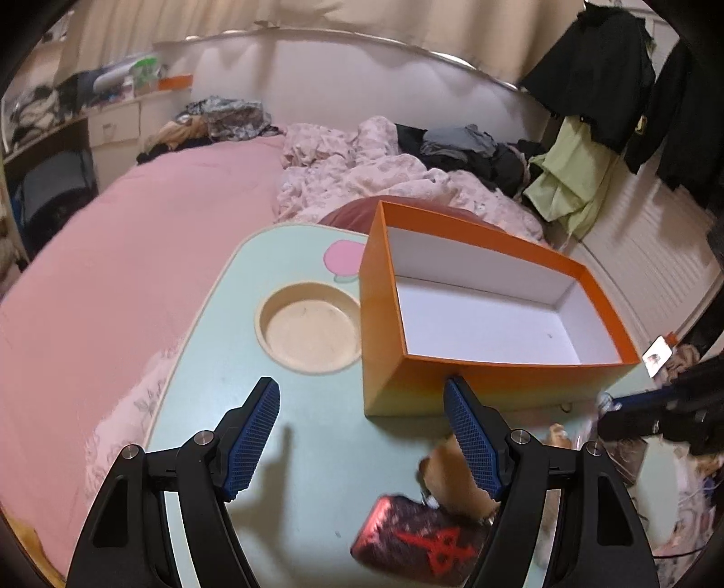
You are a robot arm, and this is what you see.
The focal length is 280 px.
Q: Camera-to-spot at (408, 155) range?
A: 62.1 cm
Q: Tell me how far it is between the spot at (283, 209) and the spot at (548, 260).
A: 48.6 cm
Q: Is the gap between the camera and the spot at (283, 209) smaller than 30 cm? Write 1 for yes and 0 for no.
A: 0
